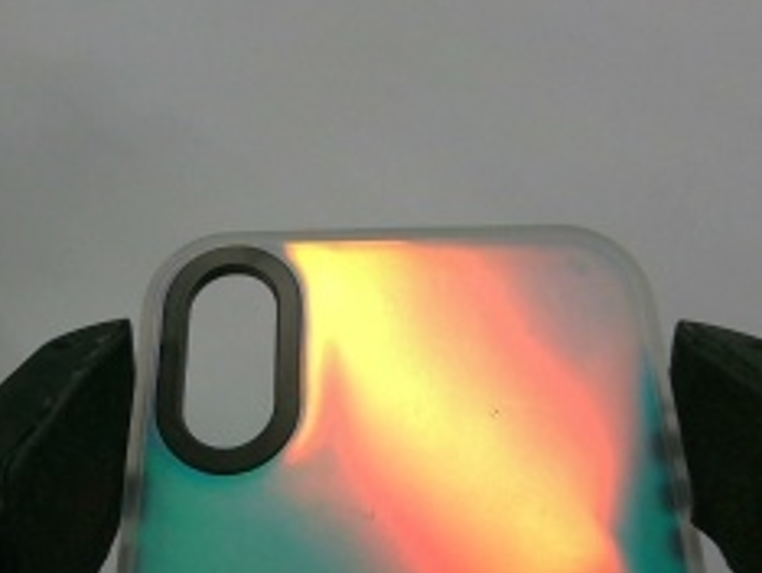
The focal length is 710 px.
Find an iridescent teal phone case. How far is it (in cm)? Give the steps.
Position in the image: (424, 555)
Endpoints: (128, 468), (672, 468)
Apparent span = 672 - 128 = 544 px
Real span ≈ 7.1 cm
Distance = focal length · real span / apparent span = 710 · 7.1 / 544 = 9.3 cm
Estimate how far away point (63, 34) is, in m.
0.300
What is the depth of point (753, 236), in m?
0.194
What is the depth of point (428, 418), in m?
0.094
